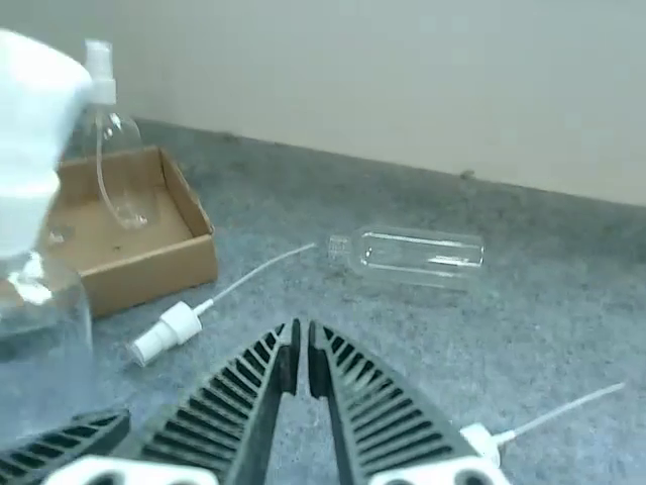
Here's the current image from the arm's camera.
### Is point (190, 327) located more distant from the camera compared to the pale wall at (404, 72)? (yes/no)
No.

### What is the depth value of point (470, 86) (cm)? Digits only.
42.0

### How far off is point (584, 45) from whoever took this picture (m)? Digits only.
0.375

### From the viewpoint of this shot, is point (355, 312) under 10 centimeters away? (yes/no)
No.

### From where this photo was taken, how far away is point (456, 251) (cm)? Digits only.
37.5

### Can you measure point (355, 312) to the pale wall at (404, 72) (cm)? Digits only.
24.2

